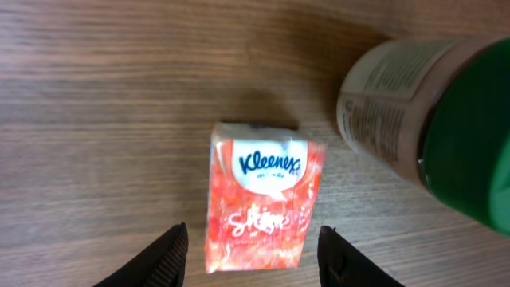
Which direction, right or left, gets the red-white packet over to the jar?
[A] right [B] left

A

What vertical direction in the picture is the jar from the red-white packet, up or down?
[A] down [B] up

B

